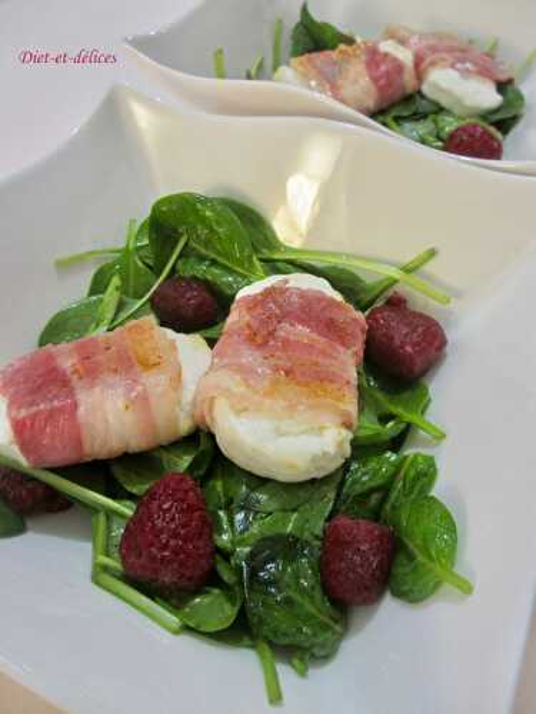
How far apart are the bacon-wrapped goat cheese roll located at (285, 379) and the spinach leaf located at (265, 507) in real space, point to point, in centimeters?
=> 2.7cm
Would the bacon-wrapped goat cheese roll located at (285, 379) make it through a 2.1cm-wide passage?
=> no
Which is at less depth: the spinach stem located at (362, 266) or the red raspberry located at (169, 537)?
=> the red raspberry
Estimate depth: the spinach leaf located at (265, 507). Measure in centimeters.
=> 24.8cm
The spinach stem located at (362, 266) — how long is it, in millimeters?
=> 45mm
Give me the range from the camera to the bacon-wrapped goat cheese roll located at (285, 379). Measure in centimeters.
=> 24.7cm
